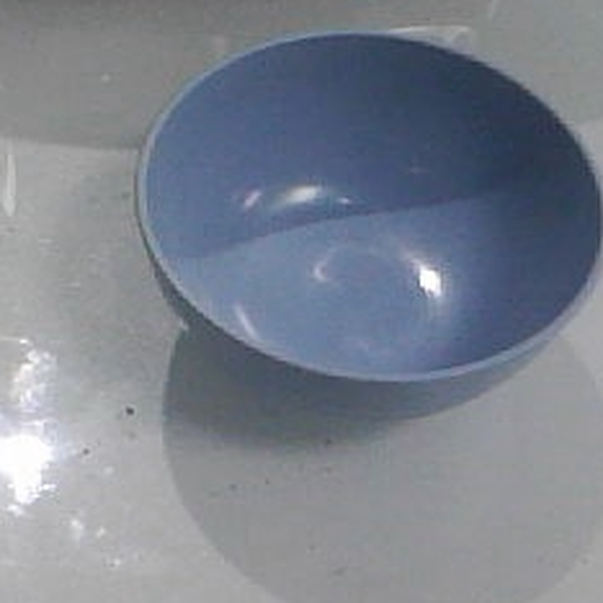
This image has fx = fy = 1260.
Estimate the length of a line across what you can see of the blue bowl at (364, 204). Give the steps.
Physical size ≈ 13.5 cm
Edge pixels: (136, 188), (601, 226)
Size in the image = √((601 − 136)² + (226 − 188)²) = 467 px
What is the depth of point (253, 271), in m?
0.42
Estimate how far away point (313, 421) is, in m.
0.39
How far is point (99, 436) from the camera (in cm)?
38.5
